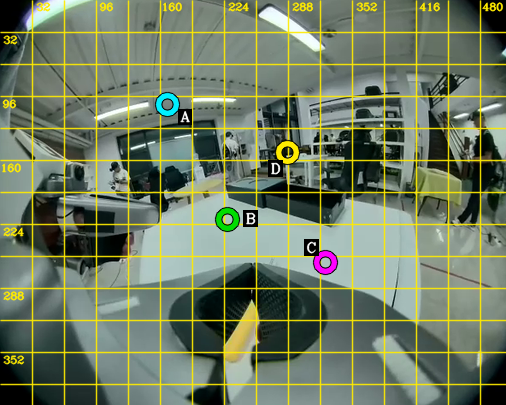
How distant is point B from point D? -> ~233.8 inches
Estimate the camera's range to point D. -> ~220.8 inches
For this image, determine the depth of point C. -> ~7.9 inches
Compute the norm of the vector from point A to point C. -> ~184.4 inches
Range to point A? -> ~109.9 inches
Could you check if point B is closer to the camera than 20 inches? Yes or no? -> Yes
